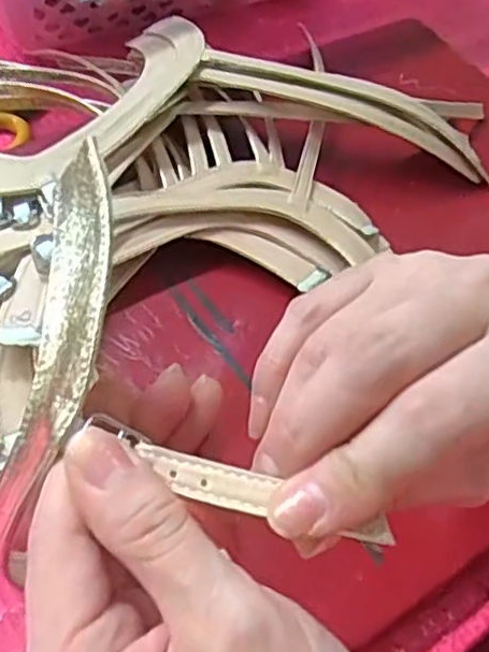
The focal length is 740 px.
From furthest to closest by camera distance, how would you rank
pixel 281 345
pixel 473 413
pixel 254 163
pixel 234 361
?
1. pixel 254 163
2. pixel 234 361
3. pixel 281 345
4. pixel 473 413

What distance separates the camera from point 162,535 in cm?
15.7

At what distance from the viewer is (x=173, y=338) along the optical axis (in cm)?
35.7

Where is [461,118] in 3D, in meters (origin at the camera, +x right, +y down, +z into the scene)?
(0.138, -0.132, 0.463)

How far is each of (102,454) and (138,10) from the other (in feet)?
1.34

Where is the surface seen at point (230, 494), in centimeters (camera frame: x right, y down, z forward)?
(-0.3, 3.8, 17.2)

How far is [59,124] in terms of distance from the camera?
1.488ft

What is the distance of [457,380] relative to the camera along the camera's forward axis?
16.1 cm

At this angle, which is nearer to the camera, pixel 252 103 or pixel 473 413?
pixel 473 413

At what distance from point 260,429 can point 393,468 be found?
4.7cm

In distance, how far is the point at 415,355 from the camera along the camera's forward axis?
161 mm

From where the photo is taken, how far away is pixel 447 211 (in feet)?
1.42

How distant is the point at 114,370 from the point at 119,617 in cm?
19.1

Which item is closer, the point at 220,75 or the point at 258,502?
the point at 258,502

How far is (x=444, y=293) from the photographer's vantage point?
0.17 m

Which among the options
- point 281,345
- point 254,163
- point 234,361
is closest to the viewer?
point 281,345

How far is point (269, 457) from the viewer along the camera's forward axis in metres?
0.17

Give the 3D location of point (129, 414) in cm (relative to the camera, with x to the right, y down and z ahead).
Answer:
(-2.9, 2.2, 18.6)

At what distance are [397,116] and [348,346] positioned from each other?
0.909 ft

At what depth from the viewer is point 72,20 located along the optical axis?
1.533 ft

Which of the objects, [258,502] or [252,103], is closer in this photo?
[258,502]

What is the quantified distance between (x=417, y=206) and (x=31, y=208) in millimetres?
222

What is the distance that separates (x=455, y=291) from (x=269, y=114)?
263 millimetres
